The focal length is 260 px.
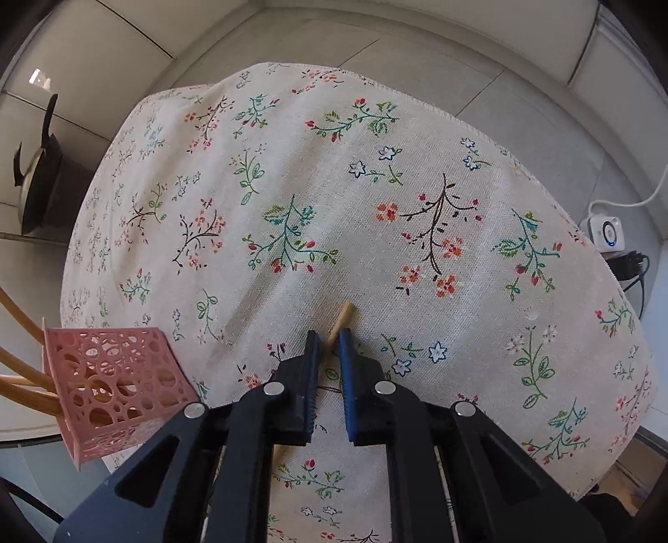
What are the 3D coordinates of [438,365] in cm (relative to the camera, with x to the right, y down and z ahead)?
(5.1, 4.2, 10.8)

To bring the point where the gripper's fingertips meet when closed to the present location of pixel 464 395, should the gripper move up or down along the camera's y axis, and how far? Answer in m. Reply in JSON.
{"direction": "down", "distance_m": 0.021}

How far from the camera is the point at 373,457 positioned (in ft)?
0.365

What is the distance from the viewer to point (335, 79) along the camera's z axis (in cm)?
14.0

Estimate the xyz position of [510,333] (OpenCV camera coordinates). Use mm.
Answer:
(85, 27, 98)

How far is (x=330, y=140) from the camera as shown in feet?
0.441

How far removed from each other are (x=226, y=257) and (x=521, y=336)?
0.169 metres

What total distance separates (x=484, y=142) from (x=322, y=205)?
100mm

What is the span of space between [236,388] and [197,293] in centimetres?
6.6

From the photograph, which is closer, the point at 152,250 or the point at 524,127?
the point at 152,250

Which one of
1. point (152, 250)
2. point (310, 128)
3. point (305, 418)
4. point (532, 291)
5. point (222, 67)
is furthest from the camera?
point (222, 67)

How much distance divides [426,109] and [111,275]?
30.2 cm

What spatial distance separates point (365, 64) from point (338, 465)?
664 mm

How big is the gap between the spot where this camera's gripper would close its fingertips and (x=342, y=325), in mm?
15

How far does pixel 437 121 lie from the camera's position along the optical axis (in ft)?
0.389

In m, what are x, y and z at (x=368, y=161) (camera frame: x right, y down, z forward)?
(0.021, -0.061, 0.127)

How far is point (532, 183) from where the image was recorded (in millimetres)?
101

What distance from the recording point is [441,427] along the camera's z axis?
2.63 inches

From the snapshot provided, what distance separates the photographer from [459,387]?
103 millimetres

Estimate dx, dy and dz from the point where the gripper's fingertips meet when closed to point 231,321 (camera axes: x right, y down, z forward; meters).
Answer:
(-0.059, -0.010, 0.014)

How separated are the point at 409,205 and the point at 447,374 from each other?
0.084 m

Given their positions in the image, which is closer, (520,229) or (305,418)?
(305,418)

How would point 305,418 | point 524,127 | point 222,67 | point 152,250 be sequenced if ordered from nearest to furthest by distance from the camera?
point 305,418 < point 152,250 < point 524,127 < point 222,67

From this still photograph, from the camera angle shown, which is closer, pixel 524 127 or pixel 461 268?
pixel 461 268

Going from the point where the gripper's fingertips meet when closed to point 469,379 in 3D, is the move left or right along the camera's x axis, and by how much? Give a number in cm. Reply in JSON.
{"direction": "right", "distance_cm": 6.5}

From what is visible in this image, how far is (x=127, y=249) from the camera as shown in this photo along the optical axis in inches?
7.24

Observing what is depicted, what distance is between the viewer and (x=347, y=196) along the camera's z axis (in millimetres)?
128
